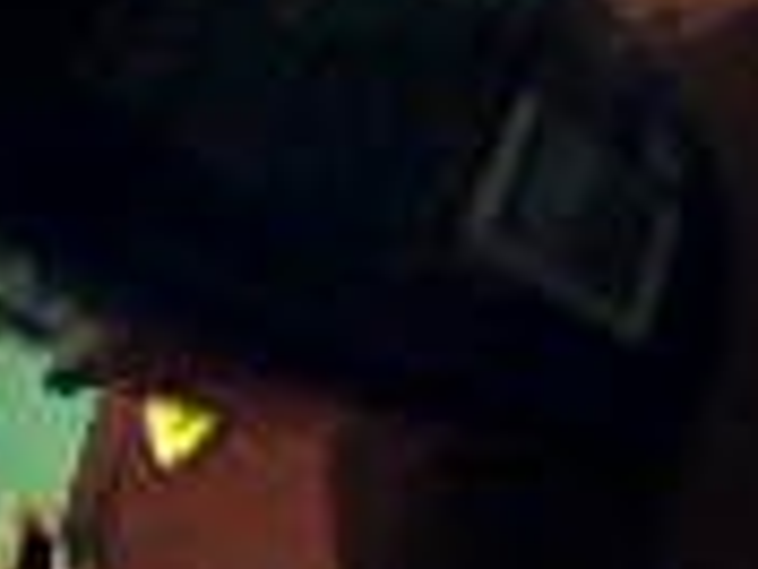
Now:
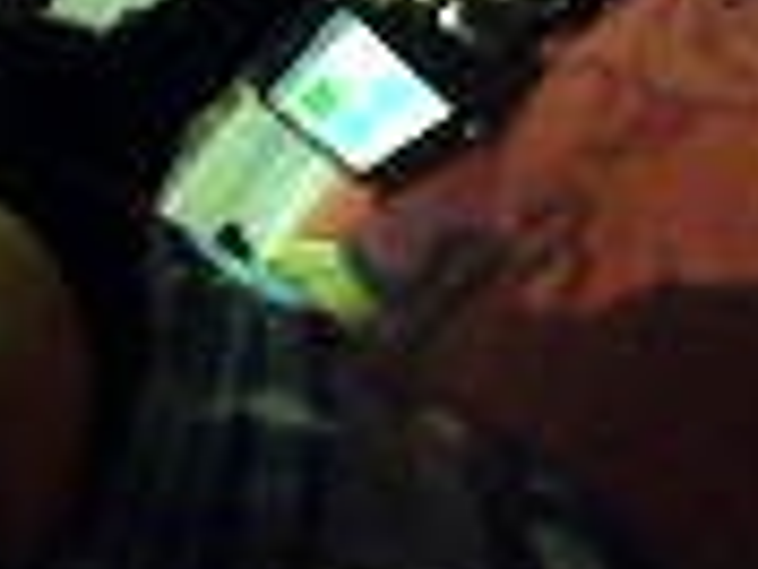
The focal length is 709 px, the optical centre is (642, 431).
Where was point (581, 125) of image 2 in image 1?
out of view
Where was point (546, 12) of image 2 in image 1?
out of view
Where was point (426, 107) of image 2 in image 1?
out of view
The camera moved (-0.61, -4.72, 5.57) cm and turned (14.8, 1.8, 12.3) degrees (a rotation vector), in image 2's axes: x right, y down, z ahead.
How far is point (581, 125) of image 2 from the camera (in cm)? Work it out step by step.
Same point in image 1: out of view, so can't triangulate
Depth ≈ 21.6 cm
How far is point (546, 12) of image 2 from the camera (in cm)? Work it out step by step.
Same point in image 1: out of view, so can't triangulate
Depth ≈ 28.0 cm
